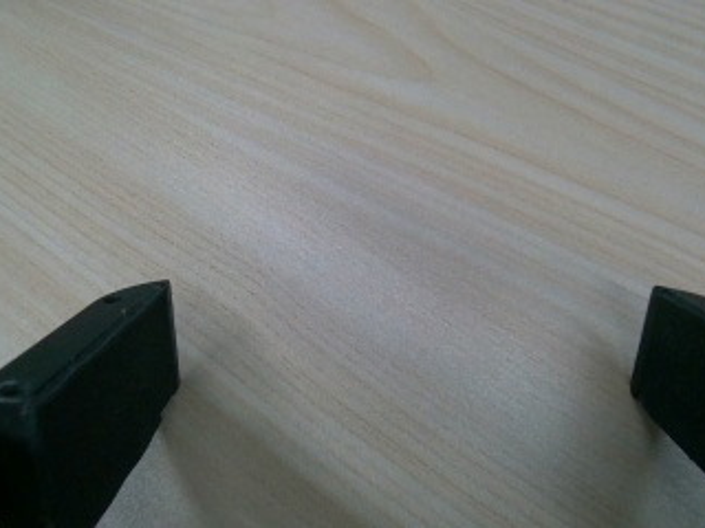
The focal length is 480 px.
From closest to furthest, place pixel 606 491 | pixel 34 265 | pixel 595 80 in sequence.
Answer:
pixel 606 491, pixel 34 265, pixel 595 80

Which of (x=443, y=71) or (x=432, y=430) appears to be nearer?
(x=432, y=430)

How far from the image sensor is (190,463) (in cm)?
9.3

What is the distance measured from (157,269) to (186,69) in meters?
0.07

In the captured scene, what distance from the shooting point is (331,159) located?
0.411ft

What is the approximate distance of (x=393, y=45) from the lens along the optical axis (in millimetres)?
145

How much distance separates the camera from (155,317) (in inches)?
2.98

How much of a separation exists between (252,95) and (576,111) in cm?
9.1

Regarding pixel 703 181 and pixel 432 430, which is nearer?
pixel 432 430

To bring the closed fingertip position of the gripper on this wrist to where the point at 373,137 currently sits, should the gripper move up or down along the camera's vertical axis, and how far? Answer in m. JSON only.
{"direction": "up", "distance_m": 0.040}

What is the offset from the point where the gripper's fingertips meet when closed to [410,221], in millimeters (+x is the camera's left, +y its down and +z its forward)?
(-5, -17, 4)

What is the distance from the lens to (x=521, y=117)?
0.13 meters

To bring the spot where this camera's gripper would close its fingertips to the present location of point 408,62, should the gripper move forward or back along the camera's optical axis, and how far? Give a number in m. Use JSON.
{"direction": "forward", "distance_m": 0.029}

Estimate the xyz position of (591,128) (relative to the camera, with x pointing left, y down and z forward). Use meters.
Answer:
(-0.065, -0.037, 0.130)

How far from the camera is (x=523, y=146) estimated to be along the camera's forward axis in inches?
5.00

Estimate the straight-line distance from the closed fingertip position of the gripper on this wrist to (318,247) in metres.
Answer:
0.02

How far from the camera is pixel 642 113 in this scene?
13.2 centimetres

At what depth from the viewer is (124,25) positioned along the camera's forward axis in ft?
0.49

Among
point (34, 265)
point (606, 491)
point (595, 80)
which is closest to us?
point (606, 491)

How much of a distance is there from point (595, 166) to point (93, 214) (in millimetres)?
128

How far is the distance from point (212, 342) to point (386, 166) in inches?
2.41

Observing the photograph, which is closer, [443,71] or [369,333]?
[369,333]

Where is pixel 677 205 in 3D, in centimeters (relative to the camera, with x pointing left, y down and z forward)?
(-8.1, -1.5, 11.8)

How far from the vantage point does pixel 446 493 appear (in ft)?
0.29

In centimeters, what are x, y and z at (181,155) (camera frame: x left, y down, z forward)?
(4.5, -2.9, 12.6)

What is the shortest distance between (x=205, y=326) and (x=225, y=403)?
0.058 feet

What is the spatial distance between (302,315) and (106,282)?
0.05 m
